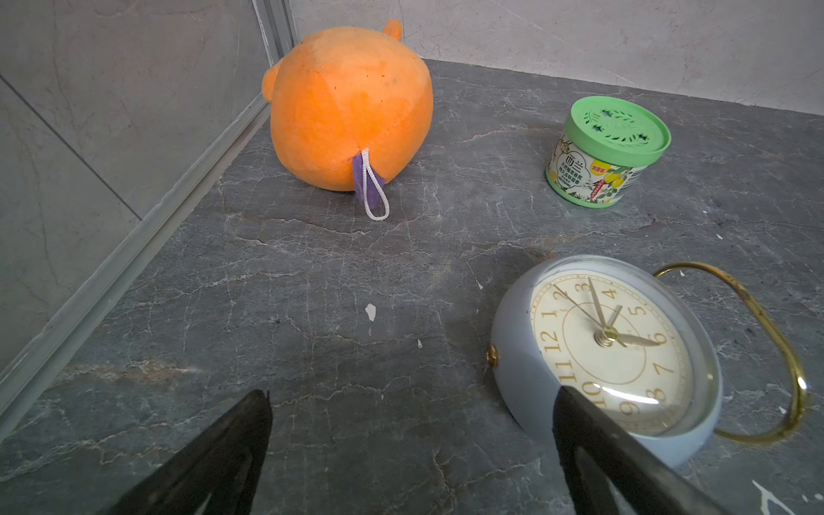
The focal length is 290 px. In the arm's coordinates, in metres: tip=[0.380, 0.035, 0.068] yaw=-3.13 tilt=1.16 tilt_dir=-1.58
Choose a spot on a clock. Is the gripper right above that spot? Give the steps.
Clock: at (614, 348)
Spot straight below the gripper: (407, 436)
Gap right in the image ≈ 0.080 m
Gap up in the image ≈ 0.022 m
Image right, in the arm's axes = (cos(yaw), sin(yaw)) = (cos(-3.13), sin(-3.13)) = (-1.000, -0.012)
Image up, in the arm's axes = (-sin(yaw), cos(yaw)) = (0.012, -1.000)
Move = gap right × image right + gap up × image up = 0.080 × (-1.000, -0.012) + 0.022 × (0.012, -1.000) = (-0.080, -0.023) m
New position = tip + move = (0.380, 0.035) + (-0.080, -0.023) = (0.300, 0.012) m
Distance to move = √((-0.080)² + (-0.023)²) = 0.083 m
Lined up (within 0.02 m)? 0.083 ≥ 0.02, so no
